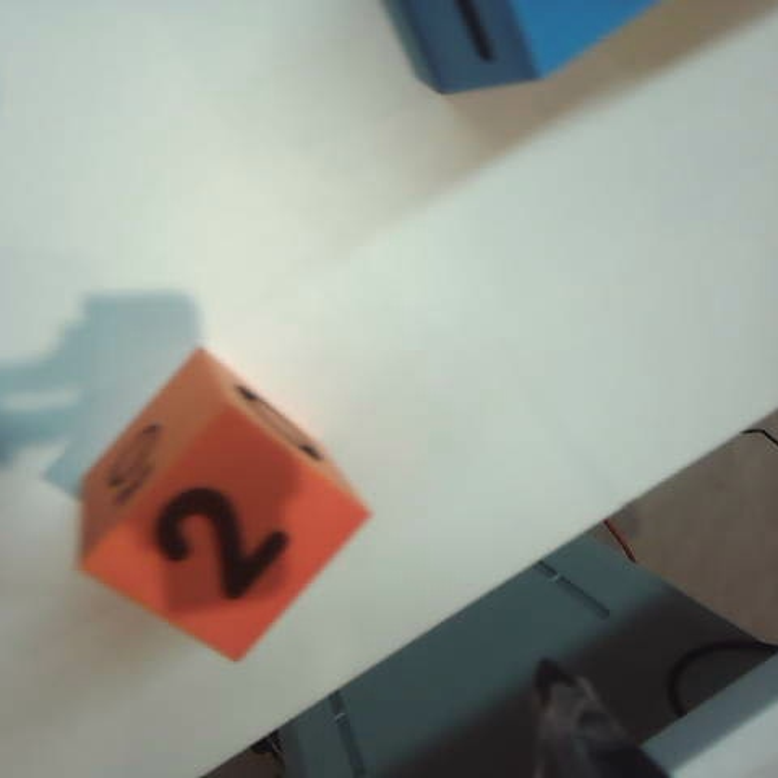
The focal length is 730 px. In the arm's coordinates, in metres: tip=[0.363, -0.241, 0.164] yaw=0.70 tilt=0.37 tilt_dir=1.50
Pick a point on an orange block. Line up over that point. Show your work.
Orange block: at (221, 508)
Where the gripper would land: (183, 475)
Gap right in the picture ≈ 0.009 m
Gap up in the picture ≈ -0.010 m
Picture right, in the arm's axes = (cos(yaw), sin(yaw)) = (cos(0.70), sin(0.70)) = (0.765, 0.644)
Picture up, in the arm's axes = (-sin(yaw), cos(yaw)) = (-0.644, 0.765)
Move = gap right · picture right + gap up · picture up = 0.009 · (0.765, 0.644) + (-0.010) · (-0.644, 0.765) = (0.013, -0.002) m
Goal = tip + move = (0.363, -0.241) + (0.013, -0.002) = (0.376, -0.243) m
Length of the move = √(0.013² + (-0.002)²) = 0.013 m
Lined up already (within 0.02 m)? 0.013 < 0.02, so yes
